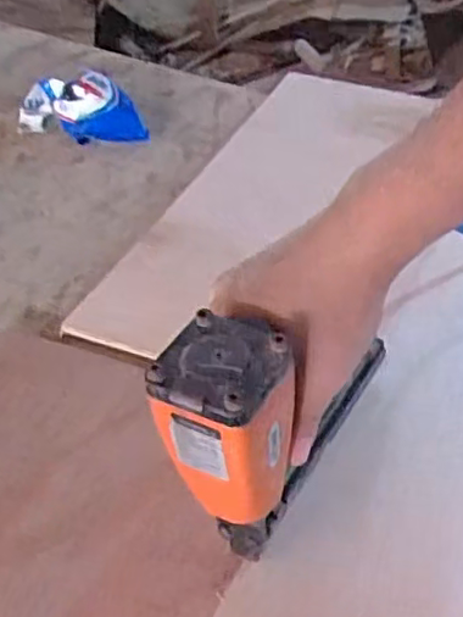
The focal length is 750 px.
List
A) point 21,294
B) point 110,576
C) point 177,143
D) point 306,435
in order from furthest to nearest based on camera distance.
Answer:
point 177,143 → point 21,294 → point 110,576 → point 306,435

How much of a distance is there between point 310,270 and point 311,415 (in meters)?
0.079

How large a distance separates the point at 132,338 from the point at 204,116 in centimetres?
32.1

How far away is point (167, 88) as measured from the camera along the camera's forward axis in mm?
878

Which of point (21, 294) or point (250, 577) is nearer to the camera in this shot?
point (250, 577)

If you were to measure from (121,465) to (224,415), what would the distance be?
0.208 meters

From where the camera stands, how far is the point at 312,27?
9.215 feet

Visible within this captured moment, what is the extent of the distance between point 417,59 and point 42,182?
2260mm

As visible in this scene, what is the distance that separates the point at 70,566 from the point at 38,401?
0.134 metres

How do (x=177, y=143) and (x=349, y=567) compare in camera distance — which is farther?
(x=177, y=143)

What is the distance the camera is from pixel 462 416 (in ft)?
1.741

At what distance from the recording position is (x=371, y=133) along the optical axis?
814 millimetres

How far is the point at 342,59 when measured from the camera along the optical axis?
2.622 m

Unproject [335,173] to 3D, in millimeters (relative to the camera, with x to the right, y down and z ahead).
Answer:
(101, -128, 742)

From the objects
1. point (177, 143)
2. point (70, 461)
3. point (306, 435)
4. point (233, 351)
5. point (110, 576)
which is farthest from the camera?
point (177, 143)

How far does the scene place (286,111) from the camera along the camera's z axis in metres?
0.839

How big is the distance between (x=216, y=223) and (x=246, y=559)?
0.325 m

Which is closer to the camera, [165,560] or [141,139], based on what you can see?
[165,560]

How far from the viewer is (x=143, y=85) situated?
885 mm

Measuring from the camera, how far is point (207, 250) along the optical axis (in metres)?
0.652

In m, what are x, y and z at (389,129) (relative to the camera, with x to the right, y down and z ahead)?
(0.170, -0.188, 0.824)

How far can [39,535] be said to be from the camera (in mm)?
488

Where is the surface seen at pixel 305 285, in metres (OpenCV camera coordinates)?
(0.037, -0.011, 0.376)
